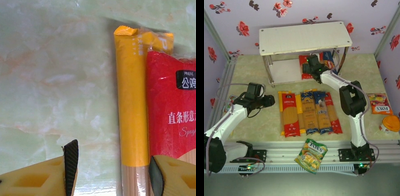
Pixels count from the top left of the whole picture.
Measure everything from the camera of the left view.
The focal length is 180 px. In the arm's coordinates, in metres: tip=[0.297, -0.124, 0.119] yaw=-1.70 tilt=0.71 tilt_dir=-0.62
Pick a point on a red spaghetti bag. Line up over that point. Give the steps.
Red spaghetti bag: pixel (175, 106)
Where the gripper would land: (79, 132)
Offset right in the picture ≈ 0.088 m
Offset up in the picture ≈ 0.030 m
Picture right, in the arm's axes = (cos(yaw), sin(yaw)) = (cos(-1.70), sin(-1.70)) = (-0.129, -0.992)
Picture up, in the arm's axes = (-sin(yaw), cos(yaw)) = (0.992, -0.129)
Move = offset right × picture right + offset up × picture up = 0.088 × (-0.129, -0.992) + 0.030 × (0.992, -0.129) = (0.018, -0.091) m
Target = tip + move = (0.297, -0.124) + (0.018, -0.091) = (0.315, -0.215) m
Length of the move = √(0.018² + (-0.091)²) = 0.093 m
Already lined up (within 0.02 m)? 0.093 ≥ 0.02, so no
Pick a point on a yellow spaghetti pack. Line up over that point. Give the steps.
Yellow spaghetti pack: pixel (130, 102)
Where the gripper would land: (79, 132)
Offset right in the picture ≈ 0.050 m
Offset up in the picture ≈ 0.035 m
Picture right, in the arm's axes = (cos(yaw), sin(yaw)) = (cos(-1.70), sin(-1.70)) = (-0.129, -0.992)
Picture up, in the arm's axes = (-sin(yaw), cos(yaw)) = (0.992, -0.129)
Move = offset right × picture right + offset up × picture up = 0.050 × (-0.129, -0.992) + 0.035 × (0.992, -0.129) = (0.028, -0.054) m
Target = tip + move = (0.297, -0.124) + (0.028, -0.054) = (0.325, -0.178) m
Length of the move = √(0.028² + (-0.054)²) = 0.061 m
Already lined up (within 0.02 m)? 0.061 ≥ 0.02, so no
